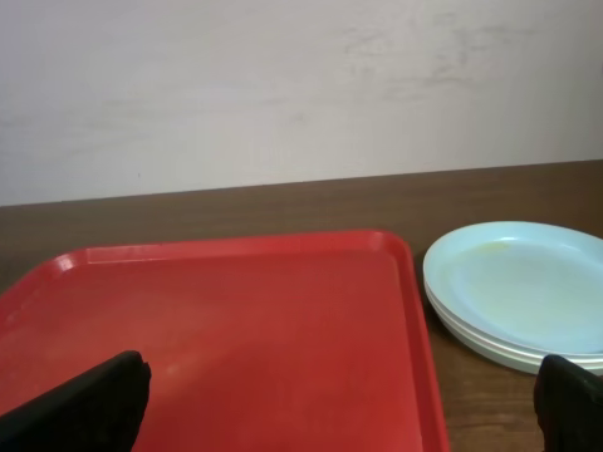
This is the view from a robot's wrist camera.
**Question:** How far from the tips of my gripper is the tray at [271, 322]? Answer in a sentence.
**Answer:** I'd put it at 0.28 m.

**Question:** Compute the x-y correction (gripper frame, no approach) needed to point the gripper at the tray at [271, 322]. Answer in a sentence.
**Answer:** Move the gripper 0.06 m to the left and 0.16 m down.

